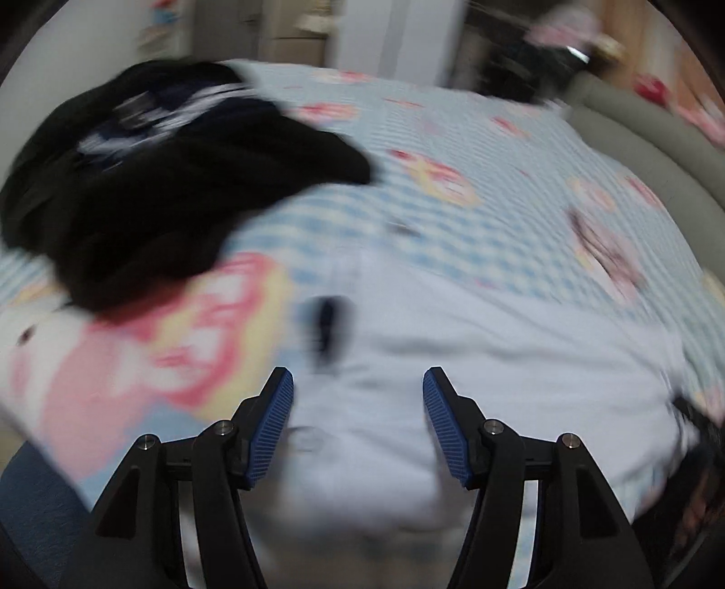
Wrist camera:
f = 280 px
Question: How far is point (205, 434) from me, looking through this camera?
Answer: Approx. 2.7 inches

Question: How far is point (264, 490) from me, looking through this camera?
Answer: Approx. 3.5 inches

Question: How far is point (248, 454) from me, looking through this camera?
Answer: Approx. 2.6 inches

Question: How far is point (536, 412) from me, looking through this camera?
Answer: Approx. 5.1 inches

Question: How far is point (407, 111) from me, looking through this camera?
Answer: Approx. 22.7 inches

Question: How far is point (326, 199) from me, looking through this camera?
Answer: Approx. 9.1 inches

